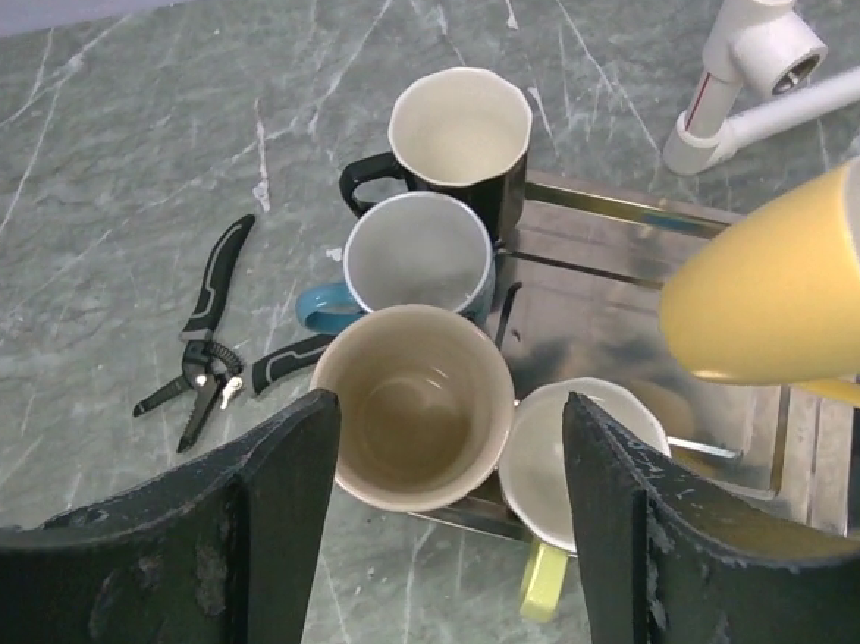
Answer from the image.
- Measure the sideways offset of the steel tray at (603, 239) from the jaws.
- For the fingers to line up with the steel tray at (603, 239), the hand should shift 98 mm to the right.
- how far sideways is the yellow-handled mug at (816, 298) from the tool tip
- The side-to-side move that centers the gripper on the yellow-handled mug at (816, 298) is 126 mm to the right.
- From the camera, how far is the yellow-handled mug at (816, 298)?
- In this image, the depth of the yellow-handled mug at (816, 298) is roughly 224 mm.
